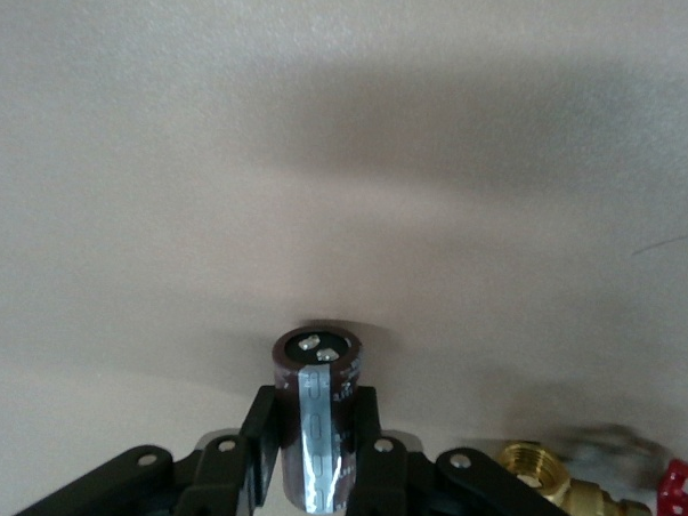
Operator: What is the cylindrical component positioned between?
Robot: The two black gripper fingers
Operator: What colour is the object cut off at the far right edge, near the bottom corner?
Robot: Red
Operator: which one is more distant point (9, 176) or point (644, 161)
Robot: point (9, 176)
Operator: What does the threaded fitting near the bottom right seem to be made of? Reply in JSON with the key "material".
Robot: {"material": "brass"}
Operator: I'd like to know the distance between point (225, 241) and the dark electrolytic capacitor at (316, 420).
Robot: roughly 0.069m
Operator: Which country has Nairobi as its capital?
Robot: Kenya
